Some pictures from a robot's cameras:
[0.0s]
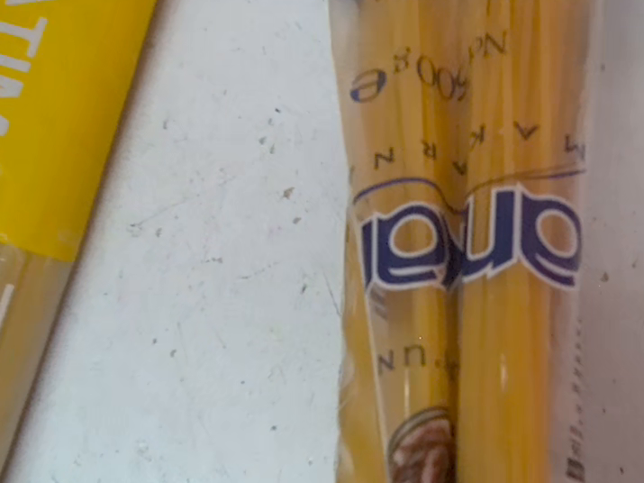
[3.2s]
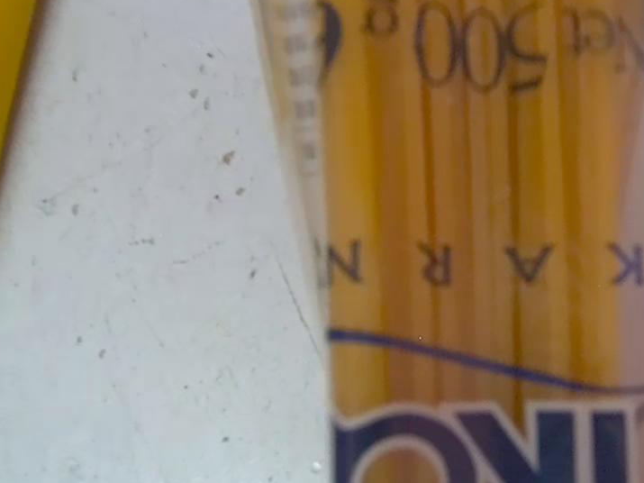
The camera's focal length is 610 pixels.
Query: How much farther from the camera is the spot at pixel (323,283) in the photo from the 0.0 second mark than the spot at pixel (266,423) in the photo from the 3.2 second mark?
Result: 1.2 inches
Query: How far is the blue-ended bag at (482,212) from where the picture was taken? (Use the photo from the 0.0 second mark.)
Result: 3.7 inches
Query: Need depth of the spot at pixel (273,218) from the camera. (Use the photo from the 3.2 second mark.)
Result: 6.7 inches
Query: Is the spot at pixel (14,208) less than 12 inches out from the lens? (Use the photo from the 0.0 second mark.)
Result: yes
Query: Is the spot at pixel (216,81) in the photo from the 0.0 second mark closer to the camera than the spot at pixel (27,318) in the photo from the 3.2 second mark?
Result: no
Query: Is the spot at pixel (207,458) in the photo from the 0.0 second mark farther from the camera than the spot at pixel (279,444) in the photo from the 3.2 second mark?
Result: yes
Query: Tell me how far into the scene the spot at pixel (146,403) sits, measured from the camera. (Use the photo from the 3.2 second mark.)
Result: 7.0 inches
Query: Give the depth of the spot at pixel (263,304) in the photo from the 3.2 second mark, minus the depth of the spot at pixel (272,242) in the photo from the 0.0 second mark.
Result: -1.4 inches
